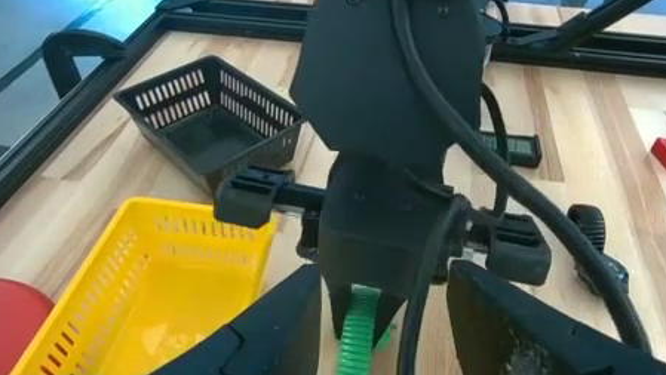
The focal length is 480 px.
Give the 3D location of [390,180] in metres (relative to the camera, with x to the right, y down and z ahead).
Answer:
(0.024, -0.003, 0.196)

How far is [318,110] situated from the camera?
16.2 centimetres

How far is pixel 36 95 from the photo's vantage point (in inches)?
81.48

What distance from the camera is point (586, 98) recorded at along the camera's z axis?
0.537 m

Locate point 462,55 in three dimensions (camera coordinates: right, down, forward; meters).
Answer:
(0.040, -0.041, 0.148)

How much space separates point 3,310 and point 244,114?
268 mm

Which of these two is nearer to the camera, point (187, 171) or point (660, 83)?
point (187, 171)

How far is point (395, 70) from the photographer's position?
15.3 centimetres

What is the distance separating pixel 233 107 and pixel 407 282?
35.4 cm

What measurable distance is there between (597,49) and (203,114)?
47.8cm

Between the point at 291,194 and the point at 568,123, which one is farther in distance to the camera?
the point at 568,123

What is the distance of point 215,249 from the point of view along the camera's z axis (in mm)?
357

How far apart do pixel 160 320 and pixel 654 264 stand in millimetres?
380

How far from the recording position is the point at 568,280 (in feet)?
1.185

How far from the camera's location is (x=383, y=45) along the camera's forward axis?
0.151m

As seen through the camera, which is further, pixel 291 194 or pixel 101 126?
pixel 101 126

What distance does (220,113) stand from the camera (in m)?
0.515

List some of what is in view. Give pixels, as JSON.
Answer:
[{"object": "ring", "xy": [355, 349]}]
